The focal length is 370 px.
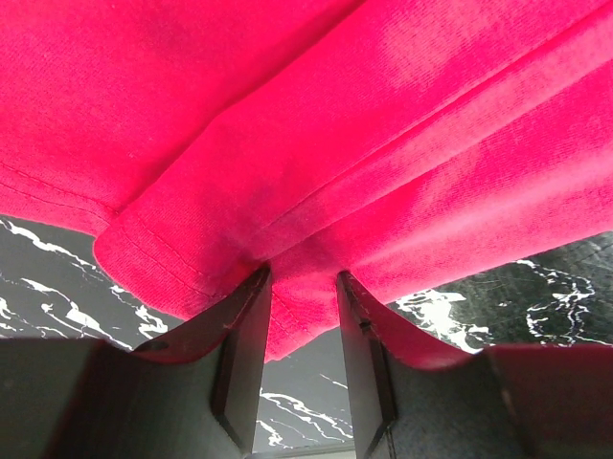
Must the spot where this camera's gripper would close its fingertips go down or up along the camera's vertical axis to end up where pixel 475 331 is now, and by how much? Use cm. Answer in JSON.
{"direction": "down", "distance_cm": 2.4}

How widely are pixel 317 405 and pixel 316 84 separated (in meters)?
0.206

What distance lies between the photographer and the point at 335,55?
0.310ft

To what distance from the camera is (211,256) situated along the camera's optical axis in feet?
0.453

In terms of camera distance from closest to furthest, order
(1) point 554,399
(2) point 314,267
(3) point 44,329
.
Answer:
(1) point 554,399
(2) point 314,267
(3) point 44,329

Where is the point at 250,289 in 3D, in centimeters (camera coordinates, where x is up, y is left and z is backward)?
(-1.8, 1.9, -12.1)

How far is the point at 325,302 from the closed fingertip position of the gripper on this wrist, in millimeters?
16

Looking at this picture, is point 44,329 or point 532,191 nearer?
point 532,191

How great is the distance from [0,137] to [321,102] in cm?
10.3

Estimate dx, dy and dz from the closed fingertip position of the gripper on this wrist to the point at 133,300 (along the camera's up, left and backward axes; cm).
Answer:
(-1.4, 8.5, -3.5)

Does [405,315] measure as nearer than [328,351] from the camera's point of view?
Yes

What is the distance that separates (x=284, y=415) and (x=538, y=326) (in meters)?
0.175

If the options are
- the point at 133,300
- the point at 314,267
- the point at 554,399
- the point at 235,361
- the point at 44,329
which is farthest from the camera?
the point at 44,329

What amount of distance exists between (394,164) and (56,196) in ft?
0.390

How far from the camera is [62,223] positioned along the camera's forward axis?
0.464 ft

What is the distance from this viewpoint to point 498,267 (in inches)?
5.38

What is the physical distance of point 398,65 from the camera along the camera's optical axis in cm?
9.4

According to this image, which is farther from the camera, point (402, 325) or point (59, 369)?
point (402, 325)

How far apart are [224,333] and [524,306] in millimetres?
124

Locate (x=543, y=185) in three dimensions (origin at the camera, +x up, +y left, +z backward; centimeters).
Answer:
(1.4, -7.0, -11.1)

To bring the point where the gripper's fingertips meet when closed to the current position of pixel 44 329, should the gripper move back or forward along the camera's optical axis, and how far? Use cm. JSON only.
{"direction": "forward", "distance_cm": 6.9}

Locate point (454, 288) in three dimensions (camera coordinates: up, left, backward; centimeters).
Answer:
(-2.2, -5.8, -14.7)

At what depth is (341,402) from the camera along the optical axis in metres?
0.231

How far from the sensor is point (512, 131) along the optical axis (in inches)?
4.11

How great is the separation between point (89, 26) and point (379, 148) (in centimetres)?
8.5

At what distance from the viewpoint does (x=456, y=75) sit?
0.312ft

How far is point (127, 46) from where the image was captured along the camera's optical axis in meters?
0.100
